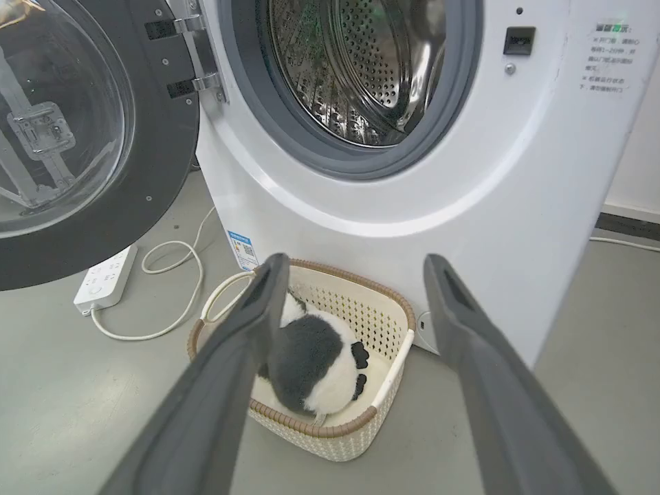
Q: What's the range from the camera to the power strip seen at (105, 279) (centimeters)? Use a full sentence.
A: Along the camera's viewing axis, the power strip seen at (105, 279) is 84.9 centimetres out.
Q: Do you think point (467, 104) or point (322, 369) is closer to the camera? Use a full sentence.
A: Between point (467, 104) and point (322, 369), the lens is nearest to point (467, 104).
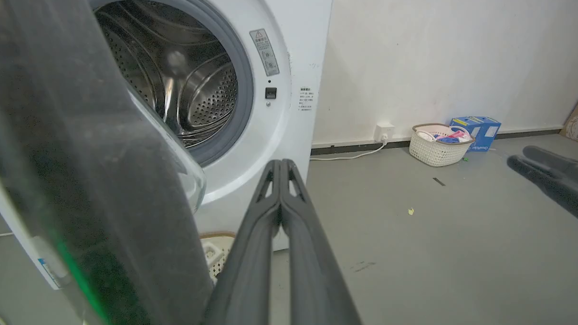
Q: What's the range from the camera to point (526, 240) (centimeters)? Use a full sentence.
A: Along the camera's viewing axis, point (526, 240) is 81.2 centimetres out.
Q: Do you think the blue box seen at (477, 131) or point (422, 259) is closer to the camera? Use a full sentence.
A: Between the blue box seen at (477, 131) and point (422, 259), the lens is nearest to point (422, 259).
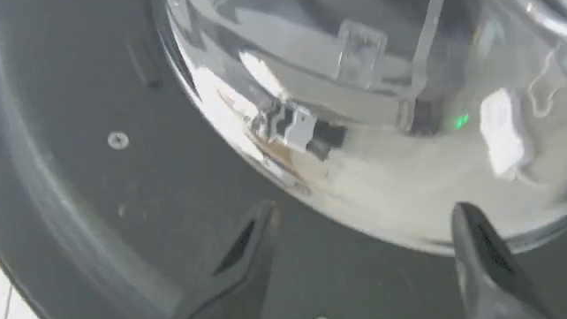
Q: What's the range from the camera to point (155, 159) (centimeters)? Use a full sentence.
A: Along the camera's viewing axis, point (155, 159) is 18.3 centimetres out.
Q: Do you think point (95, 115) or point (63, 315) is closer to the camera? Use a full sentence.
A: Between point (95, 115) and point (63, 315), the lens is nearest to point (63, 315).
